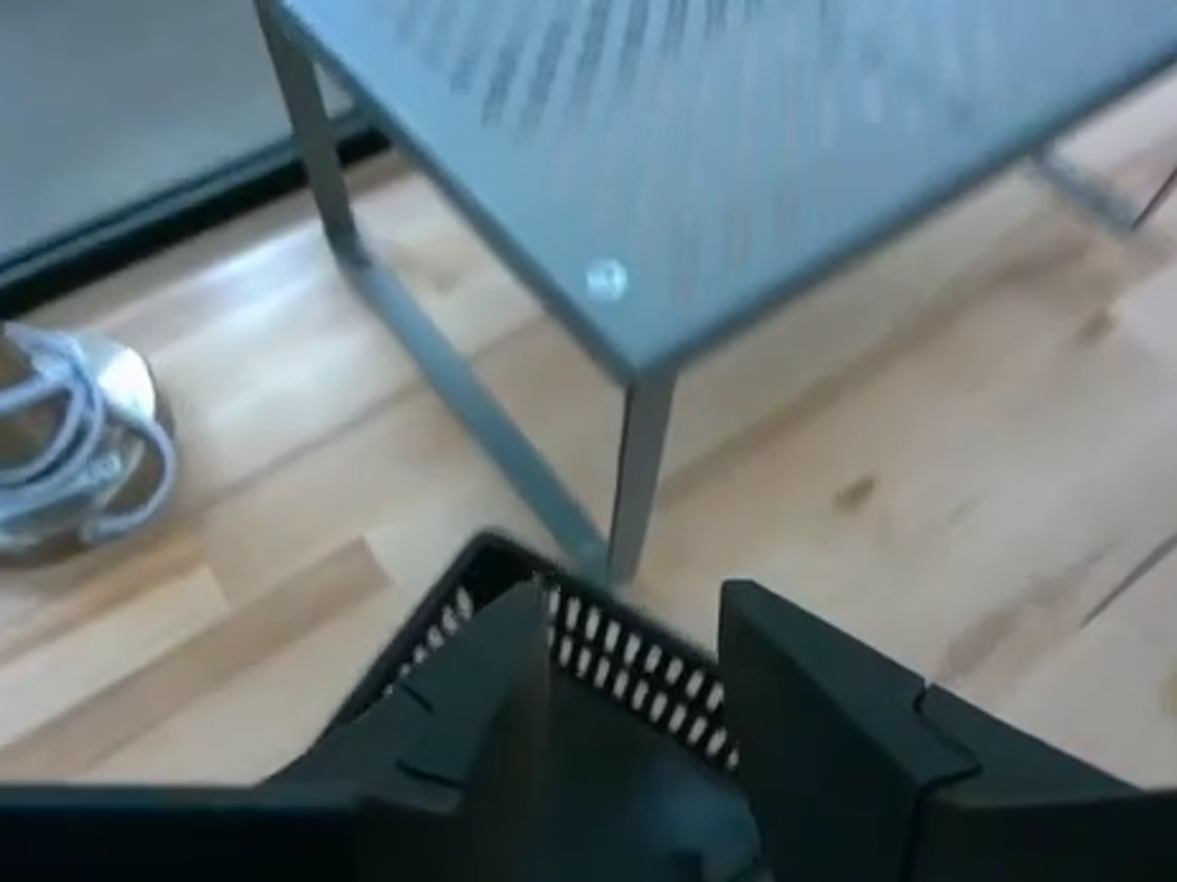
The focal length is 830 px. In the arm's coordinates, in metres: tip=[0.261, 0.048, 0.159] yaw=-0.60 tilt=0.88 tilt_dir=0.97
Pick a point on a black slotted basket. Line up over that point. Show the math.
Black slotted basket: pixel (648, 811)
Spot straight below the gripper: (593, 807)
Gap right in the image ≈ 0.017 m
Gap up in the image ≈ -0.002 m
Image right, in the arm's axes = (cos(yaw), sin(yaw)) = (cos(-0.60), sin(-0.60)) = (0.825, -0.565)
Image up, in the arm's axes = (-sin(yaw), cos(yaw)) = (0.565, 0.825)
Move = gap right × image right + gap up × image up = 0.017 × (0.825, -0.565) + (-0.002) × (0.565, 0.825) = (0.013, -0.011) m
Target = tip + move = (0.261, 0.048) + (0.013, -0.011) = (0.274, 0.037) m
Length of the move = √(0.013² + (-0.011)²) = 0.017 m
Lined up before the move (within 0.02 m)? 0.017 < 0.02, so yes
